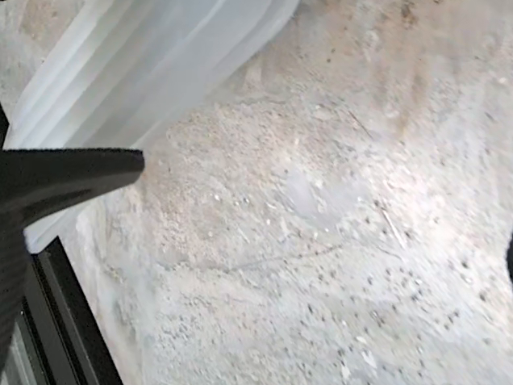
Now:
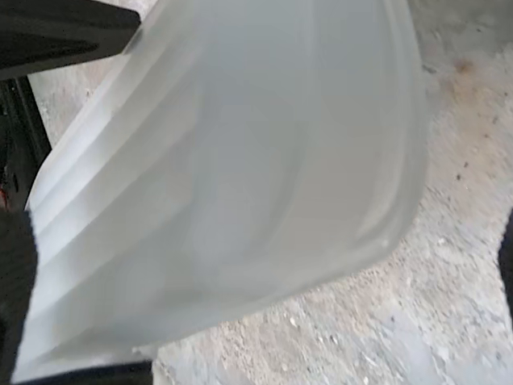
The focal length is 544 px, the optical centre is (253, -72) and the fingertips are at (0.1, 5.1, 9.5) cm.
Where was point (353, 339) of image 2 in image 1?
[260, 194]
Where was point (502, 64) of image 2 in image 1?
out of view
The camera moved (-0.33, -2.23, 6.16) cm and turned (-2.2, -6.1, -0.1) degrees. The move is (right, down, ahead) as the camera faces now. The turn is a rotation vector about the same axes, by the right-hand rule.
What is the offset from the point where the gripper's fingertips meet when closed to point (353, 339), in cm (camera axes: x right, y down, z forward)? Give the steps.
Match in image 1: (260, 194)
Lens distortion: small
Corrected for the turn = (260, 194) rotated by (2.2, 6.1, 0.1) degrees = (317, 170)
Shift in y = 170 − 339 = -169 px
Pixels from centre = 170 − (-72) = 242 px
Depth = (focal length × move down − pixels from centre × move ahead) ÷ shift = (544 × (-2.23) − 242 × 6.16) ÷ (-169) = (-1213.12 − 1490.72) ÷ (-169) = -2703.84 ÷ (-169) = 16.0 cm
Right of the camera ≈ 2.9 cm
Down from the camera ≈ 11.3 cm
From the fingertips = (right, down, depth) − fingertips = (2.9, 11.3, 16.0) − (0.1, 5.1, 9.5) = (2.8, 6.2, 6.5) cm
Between the fingers? no
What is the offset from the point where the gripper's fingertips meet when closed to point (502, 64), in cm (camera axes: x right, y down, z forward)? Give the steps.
Match in image 1: out of view, so can't triangulate
Depth ≈ 13.7 cm
Right of the camera ≈ 6.3 cm
Down from the camera ≈ 3.2 cm
From the fingertips = (right, down, depth) − fingertips = (6.3, 3.2, 13.7) − (0.1, 5.1, 9.5) = (6.2, -1.9, 4.2) cm
Between the fingers? no
